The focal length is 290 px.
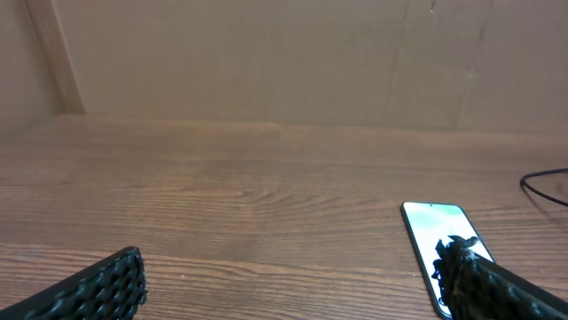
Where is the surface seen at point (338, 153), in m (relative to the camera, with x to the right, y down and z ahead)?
(0.094, -0.013, 0.509)

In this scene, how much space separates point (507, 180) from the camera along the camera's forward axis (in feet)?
1.44

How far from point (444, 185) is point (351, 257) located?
214 mm

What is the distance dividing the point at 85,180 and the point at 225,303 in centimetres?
31.2

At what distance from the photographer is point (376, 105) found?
1.947 ft

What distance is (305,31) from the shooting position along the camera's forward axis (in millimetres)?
534

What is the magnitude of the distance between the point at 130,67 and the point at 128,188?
0.995ft

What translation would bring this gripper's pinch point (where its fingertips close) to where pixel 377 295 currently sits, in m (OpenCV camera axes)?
(0.088, 0.093, 0.175)

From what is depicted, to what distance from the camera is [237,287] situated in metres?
0.28

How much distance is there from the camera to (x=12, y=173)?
0.44 metres

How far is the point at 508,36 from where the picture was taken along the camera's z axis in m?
0.52

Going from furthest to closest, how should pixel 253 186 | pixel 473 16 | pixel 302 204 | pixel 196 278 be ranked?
pixel 473 16, pixel 253 186, pixel 302 204, pixel 196 278

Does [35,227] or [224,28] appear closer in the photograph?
[35,227]

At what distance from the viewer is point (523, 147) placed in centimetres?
53.3

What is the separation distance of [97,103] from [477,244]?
0.74 m

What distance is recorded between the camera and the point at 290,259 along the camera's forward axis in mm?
307

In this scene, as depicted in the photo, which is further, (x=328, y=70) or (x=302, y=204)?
(x=328, y=70)

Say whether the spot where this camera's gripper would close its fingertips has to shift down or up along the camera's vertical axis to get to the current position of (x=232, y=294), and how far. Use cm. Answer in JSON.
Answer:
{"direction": "down", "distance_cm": 9.2}

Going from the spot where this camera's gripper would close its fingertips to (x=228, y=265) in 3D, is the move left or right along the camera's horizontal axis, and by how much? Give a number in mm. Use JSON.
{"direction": "left", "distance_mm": 58}

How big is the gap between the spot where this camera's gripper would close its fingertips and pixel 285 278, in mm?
208

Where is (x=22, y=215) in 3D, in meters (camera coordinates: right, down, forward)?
(-0.331, 0.069, 0.361)

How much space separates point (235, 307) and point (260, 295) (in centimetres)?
2.5

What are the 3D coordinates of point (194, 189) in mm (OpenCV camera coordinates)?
(-129, 41, 411)

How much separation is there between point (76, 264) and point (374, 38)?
22.00 inches

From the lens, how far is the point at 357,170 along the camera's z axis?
460 mm

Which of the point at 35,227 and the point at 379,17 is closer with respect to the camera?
the point at 35,227

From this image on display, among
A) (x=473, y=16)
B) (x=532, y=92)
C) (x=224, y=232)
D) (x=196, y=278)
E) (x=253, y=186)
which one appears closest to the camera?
(x=196, y=278)
